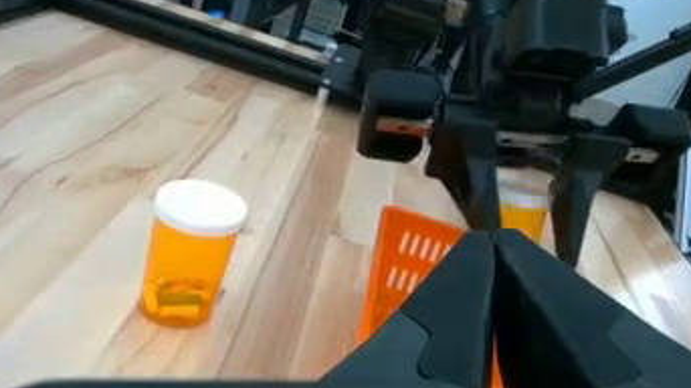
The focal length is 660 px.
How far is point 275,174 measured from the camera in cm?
56.1

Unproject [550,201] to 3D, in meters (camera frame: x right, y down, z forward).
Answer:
(0.116, 0.004, 0.358)

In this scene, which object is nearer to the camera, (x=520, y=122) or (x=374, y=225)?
(x=520, y=122)

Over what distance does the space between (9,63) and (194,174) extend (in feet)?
0.724

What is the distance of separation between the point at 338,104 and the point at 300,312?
394mm

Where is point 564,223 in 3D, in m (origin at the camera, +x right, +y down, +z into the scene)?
(0.119, 0.016, 0.345)

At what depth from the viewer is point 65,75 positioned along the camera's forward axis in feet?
2.038

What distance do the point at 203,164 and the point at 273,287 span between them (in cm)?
15.8

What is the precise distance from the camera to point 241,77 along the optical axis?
746mm

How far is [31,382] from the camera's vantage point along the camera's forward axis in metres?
0.316

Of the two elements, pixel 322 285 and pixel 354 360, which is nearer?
pixel 354 360

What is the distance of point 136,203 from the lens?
0.466m

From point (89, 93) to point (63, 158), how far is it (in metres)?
0.129

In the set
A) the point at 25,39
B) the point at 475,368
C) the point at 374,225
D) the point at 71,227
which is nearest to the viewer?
the point at 475,368

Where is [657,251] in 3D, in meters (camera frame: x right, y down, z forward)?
(0.325, 0.061, 0.648)

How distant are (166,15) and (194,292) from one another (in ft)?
1.817

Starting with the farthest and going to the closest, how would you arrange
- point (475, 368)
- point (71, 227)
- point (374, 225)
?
point (374, 225), point (71, 227), point (475, 368)

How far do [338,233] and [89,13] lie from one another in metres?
0.466

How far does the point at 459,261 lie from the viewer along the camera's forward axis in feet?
0.295

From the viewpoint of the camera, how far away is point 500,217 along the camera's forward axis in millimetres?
340

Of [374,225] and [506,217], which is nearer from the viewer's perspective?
[506,217]

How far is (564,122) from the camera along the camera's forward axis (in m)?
0.355

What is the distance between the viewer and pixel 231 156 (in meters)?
0.569
